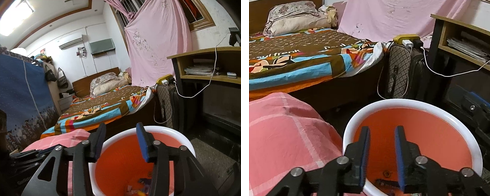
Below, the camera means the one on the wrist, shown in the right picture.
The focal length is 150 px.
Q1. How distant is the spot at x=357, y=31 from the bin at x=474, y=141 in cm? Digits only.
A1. 151

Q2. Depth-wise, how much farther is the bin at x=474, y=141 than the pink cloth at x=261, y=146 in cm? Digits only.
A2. 10

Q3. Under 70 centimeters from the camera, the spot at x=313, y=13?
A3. No

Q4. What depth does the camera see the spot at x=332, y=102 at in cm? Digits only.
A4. 75

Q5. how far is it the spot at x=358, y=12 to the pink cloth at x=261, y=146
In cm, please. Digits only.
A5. 163

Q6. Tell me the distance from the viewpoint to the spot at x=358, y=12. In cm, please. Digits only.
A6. 145

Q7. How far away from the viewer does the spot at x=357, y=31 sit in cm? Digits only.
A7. 149

